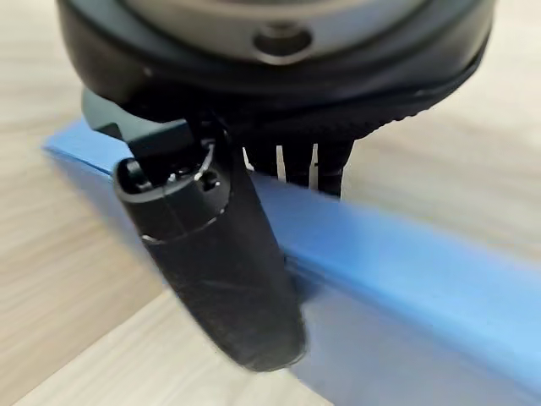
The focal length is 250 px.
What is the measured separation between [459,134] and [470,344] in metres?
0.150

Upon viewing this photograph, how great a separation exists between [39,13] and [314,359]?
0.236 meters

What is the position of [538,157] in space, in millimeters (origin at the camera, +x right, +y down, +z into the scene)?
(156, -32, 147)

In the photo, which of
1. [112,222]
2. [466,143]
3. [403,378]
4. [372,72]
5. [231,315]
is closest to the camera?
[372,72]

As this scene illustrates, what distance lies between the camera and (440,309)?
0.224 feet

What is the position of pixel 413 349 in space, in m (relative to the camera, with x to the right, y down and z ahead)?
(0.045, 0.043, 0.080)

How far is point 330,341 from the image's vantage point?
0.104m

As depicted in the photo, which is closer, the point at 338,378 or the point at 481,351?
the point at 481,351

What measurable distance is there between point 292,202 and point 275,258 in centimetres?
2.8

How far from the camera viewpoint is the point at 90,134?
152 millimetres

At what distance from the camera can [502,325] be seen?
63mm

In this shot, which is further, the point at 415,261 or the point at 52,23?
the point at 52,23

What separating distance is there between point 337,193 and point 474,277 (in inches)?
2.71

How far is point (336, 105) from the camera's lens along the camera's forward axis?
0.187 feet

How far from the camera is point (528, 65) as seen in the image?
0.131 metres

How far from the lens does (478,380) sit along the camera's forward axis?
0.244 ft

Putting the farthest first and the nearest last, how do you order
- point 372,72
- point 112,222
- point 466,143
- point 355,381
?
point 112,222 → point 466,143 → point 355,381 → point 372,72

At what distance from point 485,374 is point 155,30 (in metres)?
0.111

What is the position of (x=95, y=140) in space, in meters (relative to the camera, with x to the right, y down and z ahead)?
(-0.098, -0.040, 0.145)

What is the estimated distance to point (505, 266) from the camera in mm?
73

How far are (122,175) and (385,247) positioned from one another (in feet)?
0.243

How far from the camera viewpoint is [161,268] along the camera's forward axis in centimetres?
6.6

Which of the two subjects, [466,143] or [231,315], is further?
[466,143]
